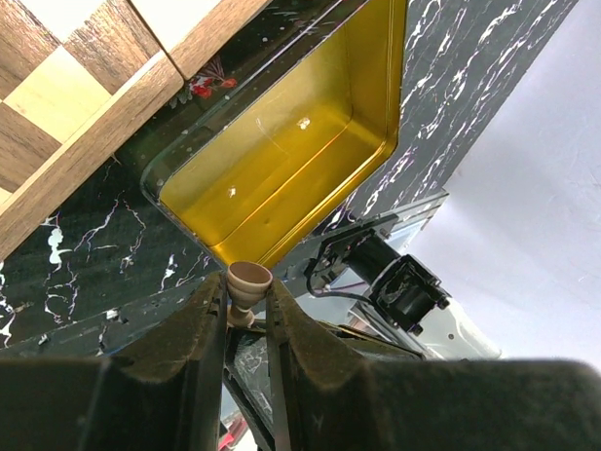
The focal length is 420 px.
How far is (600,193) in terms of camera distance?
68.5cm

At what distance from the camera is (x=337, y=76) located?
31.9cm

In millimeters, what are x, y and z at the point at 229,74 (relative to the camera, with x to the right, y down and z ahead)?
(-34, -72, 199)

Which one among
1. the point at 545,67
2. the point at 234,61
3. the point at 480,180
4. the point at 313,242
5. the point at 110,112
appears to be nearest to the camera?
the point at 110,112

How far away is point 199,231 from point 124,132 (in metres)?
0.14

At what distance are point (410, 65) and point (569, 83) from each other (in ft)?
1.34

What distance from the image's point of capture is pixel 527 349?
2.647ft

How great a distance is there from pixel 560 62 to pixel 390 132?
48.6 centimetres

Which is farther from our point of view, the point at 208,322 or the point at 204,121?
the point at 204,121

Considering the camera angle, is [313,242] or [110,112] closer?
[110,112]

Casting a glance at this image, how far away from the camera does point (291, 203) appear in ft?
1.17

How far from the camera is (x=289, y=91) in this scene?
29.1 cm

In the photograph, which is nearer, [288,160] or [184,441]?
[184,441]

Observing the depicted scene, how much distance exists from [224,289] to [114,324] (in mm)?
254

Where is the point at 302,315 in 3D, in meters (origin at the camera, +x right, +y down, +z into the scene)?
(0.000, 0.022, 0.102)

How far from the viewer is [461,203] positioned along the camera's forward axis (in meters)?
0.82

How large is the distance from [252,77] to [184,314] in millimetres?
133

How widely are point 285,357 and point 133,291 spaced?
0.28m

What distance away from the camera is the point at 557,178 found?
0.71m

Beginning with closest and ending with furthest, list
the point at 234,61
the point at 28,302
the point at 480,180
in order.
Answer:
the point at 234,61 < the point at 28,302 < the point at 480,180

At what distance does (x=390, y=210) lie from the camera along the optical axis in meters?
0.66

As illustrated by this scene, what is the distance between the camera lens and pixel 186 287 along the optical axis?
1.237 ft

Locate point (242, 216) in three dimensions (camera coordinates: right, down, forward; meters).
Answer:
(-0.050, -0.007, 0.350)
